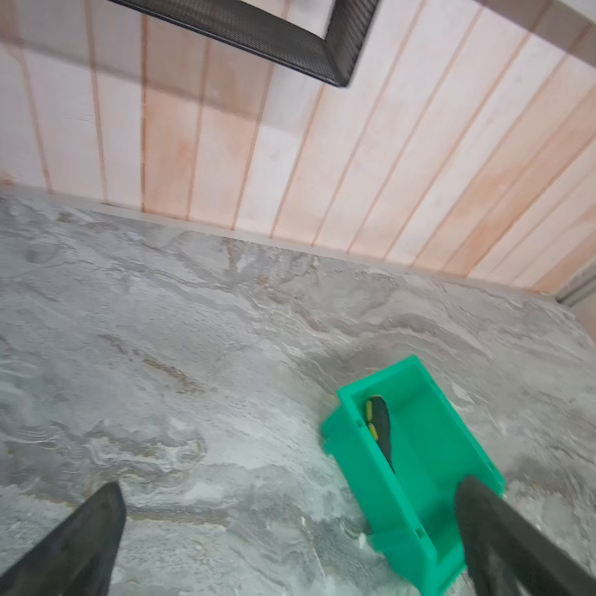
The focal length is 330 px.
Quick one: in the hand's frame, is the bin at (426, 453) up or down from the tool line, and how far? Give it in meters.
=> down 0.228 meters
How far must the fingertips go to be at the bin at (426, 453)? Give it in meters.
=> 0.348 meters
